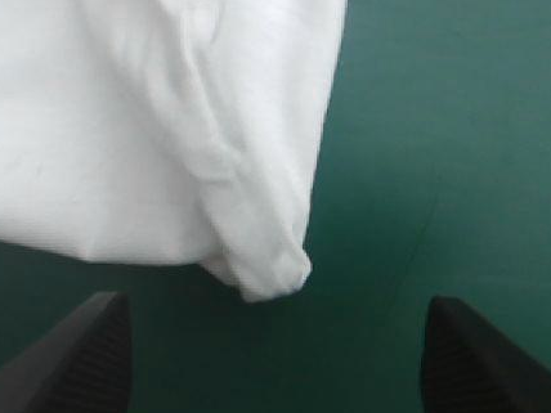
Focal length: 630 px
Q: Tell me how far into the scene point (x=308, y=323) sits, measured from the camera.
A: about 6.6 inches
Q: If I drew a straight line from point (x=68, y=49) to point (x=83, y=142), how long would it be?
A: about 0.9 inches
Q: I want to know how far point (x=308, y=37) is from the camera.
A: about 5.8 inches
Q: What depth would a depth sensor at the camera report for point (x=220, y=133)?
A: about 5.6 inches
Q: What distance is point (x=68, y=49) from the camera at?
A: about 6.0 inches
